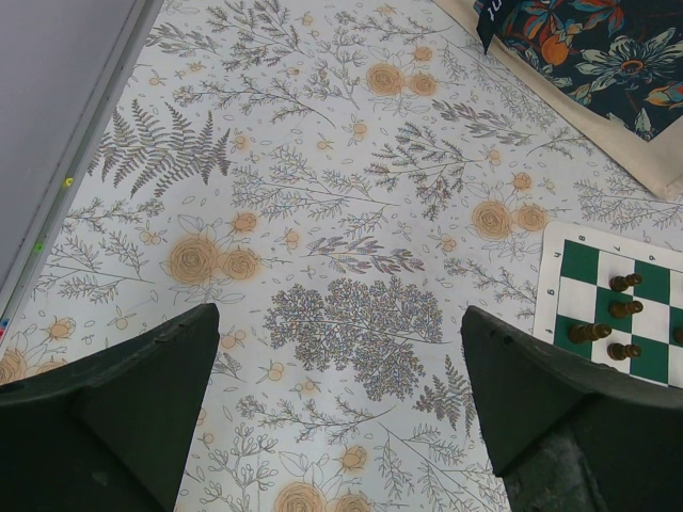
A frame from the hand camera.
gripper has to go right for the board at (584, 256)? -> Yes.
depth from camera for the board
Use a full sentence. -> From the look of it, the board is 398 millimetres from the camera.
